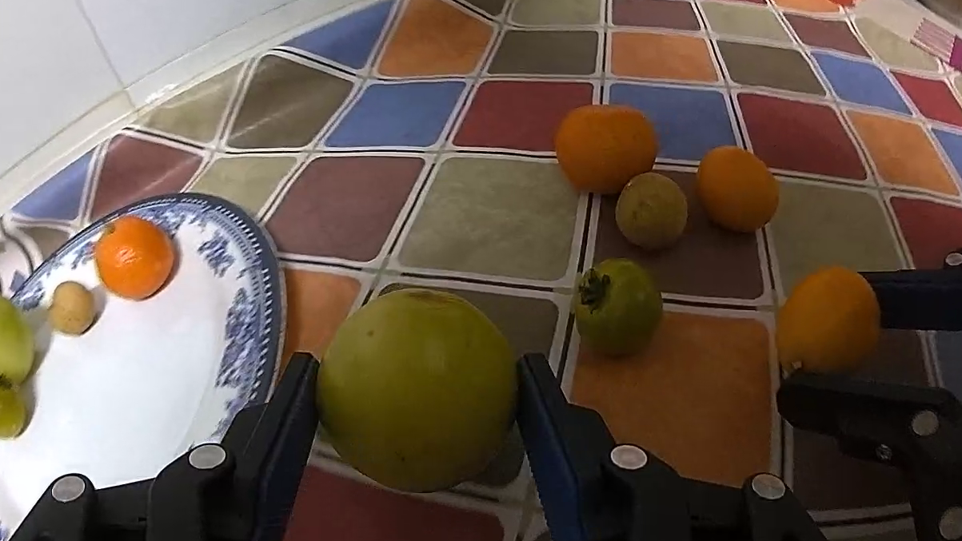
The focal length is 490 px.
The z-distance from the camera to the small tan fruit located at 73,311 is 19.5 cm.
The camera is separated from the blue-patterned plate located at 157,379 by 17.7 cm.
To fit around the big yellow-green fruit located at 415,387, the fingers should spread 4.5 cm.
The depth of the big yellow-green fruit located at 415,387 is 9.8 cm.
